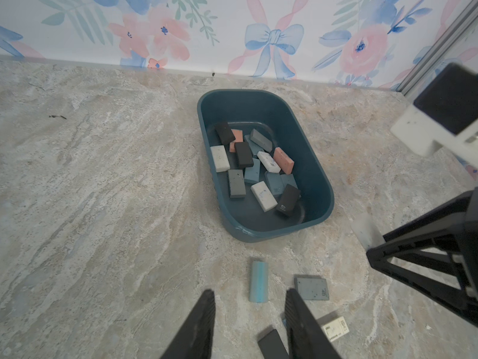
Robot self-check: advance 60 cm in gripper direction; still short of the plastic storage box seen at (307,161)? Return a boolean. False
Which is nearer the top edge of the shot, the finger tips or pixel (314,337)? The finger tips
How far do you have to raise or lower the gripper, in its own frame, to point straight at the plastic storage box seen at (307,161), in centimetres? down by 3.1
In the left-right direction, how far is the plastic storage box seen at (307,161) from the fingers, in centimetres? right by 9.0
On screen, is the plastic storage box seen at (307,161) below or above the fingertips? Above
